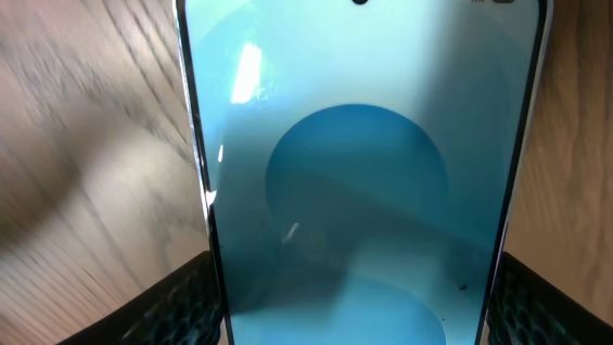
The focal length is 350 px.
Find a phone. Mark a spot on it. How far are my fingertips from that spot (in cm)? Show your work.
Where the fingertips would meet: pixel (346, 275), depth ≈ 9.5 cm
Phone: pixel (360, 62), depth ≈ 7.2 cm
Forward = object depth - fingertip depth = 7.2 - 9.5 = -2.3 cm
Right of the fingertips ≈ 0.3 cm
Down from the fingertips ≈ -5.2 cm
Total distance = √(forward² + right² + down²) = √((-2.3)² + 0.3² + (-5.2)²) = 5.7 cm
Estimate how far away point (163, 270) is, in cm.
21.3
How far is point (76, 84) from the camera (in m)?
0.163
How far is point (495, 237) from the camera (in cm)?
8.6
